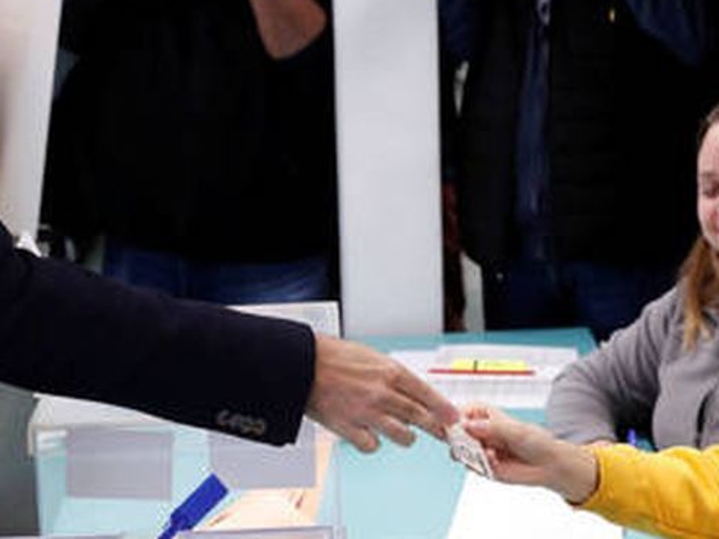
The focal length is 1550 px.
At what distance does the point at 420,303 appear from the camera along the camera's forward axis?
9.60 feet

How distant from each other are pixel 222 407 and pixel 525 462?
0.53m

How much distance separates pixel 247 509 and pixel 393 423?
35cm

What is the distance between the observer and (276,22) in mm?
2773

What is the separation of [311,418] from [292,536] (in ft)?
0.37

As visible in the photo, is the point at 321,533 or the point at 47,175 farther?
the point at 47,175

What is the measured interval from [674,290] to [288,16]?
34.8 inches

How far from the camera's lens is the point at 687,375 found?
7.31 ft

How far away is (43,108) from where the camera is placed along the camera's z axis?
1.94 m

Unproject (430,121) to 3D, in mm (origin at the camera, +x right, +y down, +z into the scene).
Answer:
(132, -273, 2844)

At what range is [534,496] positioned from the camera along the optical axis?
2.03 metres

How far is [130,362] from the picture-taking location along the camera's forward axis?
1388mm

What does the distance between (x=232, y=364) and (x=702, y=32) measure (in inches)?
62.4

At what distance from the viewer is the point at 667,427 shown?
7.31 ft

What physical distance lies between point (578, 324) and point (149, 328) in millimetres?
1698

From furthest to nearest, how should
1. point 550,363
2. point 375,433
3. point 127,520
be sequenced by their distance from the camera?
point 550,363, point 127,520, point 375,433

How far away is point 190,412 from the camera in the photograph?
4.65 ft

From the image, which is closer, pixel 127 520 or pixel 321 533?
pixel 321 533

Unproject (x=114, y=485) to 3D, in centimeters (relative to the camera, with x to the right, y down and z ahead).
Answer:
(-27, 23, 171)

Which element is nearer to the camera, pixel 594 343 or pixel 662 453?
pixel 662 453

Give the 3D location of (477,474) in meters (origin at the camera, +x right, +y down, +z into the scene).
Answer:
(0.16, 0.27, 2.05)

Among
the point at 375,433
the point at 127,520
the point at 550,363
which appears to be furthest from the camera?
the point at 550,363

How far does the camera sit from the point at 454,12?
9.64ft
